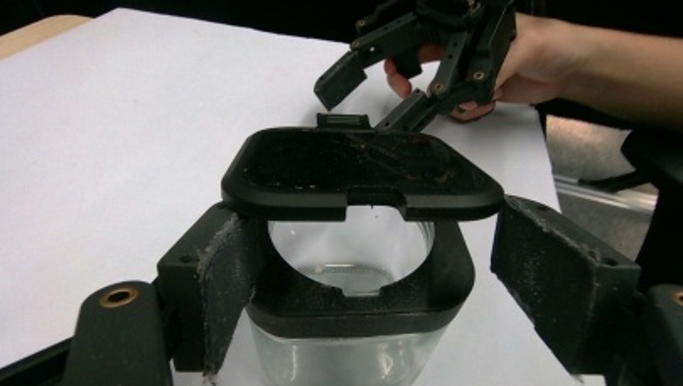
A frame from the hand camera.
Which sits closer to the camera, the spot at pixel (x=464, y=309) or the spot at pixel (x=177, y=115), in this frame? Depth-wise, of the spot at pixel (x=464, y=309) and the spot at pixel (x=177, y=115), the nearer is the spot at pixel (x=464, y=309).
camera to the hinged black lid @ (x=363, y=174) distance pls
Use inches. Relative to the camera, the hinged black lid @ (x=363, y=174) sits at a depth of 3.5 inches.
Could you check which is nearer to the camera, the spot at pixel (x=302, y=169) or the spot at pixel (x=36, y=76)? From the camera's viewpoint, the closer of the spot at pixel (x=302, y=169) and the spot at pixel (x=36, y=76) is the spot at pixel (x=302, y=169).
Tell me the distance from the viewpoint to the spot at pixel (x=176, y=287). Use inches. The distance between the lens and the spot at pixel (x=176, y=287) is 2.6 inches.
Depth of the spot at pixel (x=17, y=63) from the viewer? Use inches. The spot at pixel (x=17, y=63) lies at roughly 13.7 inches from the camera.
How far away does the spot at pixel (x=410, y=366) sit from the point where this was shot? Use inches. The spot at pixel (x=410, y=366) is at a depth of 5.6 inches.
